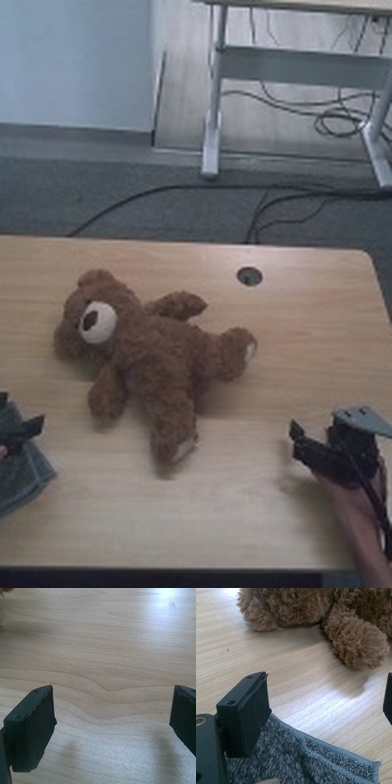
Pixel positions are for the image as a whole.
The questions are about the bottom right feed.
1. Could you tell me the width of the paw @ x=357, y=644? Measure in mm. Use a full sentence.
A gripper closing on the paw @ x=357, y=644 needs an opening of about 53 mm.
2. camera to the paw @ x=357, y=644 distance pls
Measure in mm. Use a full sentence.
The scene depth at the paw @ x=357, y=644 is 184 mm.
